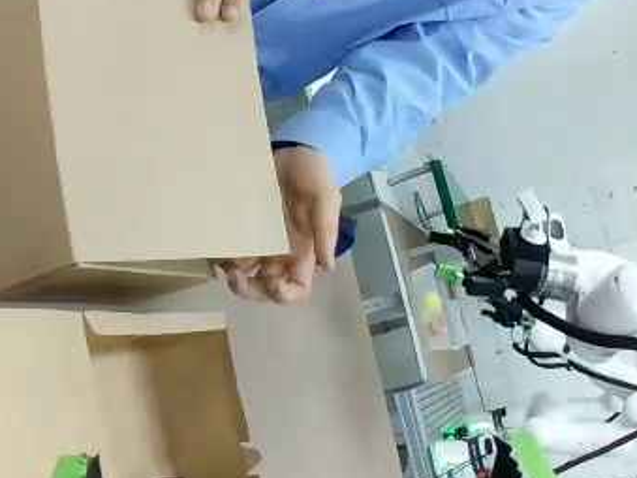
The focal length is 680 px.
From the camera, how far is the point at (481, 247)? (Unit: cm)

Roughly 100.6cm.

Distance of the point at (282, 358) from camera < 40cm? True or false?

False.

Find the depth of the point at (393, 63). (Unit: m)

Approximately 0.765m.

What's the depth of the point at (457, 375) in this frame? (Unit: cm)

Close to 260.4cm.

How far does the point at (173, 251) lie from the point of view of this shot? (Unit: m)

Maybe 0.483m.

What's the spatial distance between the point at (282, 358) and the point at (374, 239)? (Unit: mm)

roughly 1645mm

